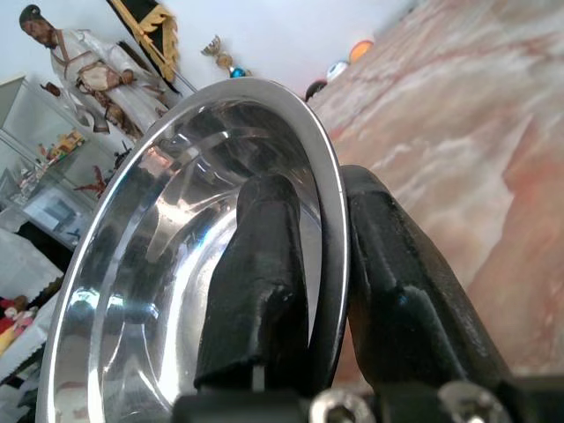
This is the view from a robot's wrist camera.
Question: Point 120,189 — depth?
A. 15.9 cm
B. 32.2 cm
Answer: A

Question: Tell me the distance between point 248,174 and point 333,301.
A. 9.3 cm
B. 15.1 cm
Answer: A

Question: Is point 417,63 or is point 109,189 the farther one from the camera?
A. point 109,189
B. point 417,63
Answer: B

